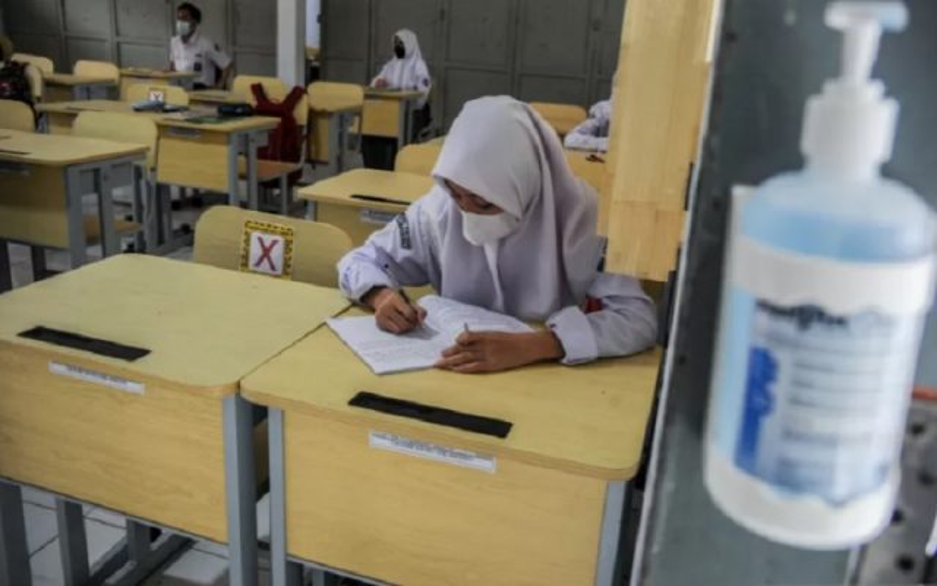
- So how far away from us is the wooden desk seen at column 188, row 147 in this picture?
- 4.37 metres
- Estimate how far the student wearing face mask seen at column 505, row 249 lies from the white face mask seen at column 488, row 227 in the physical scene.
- 0.07 metres
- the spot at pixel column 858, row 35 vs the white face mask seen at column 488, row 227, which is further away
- The white face mask seen at column 488, row 227
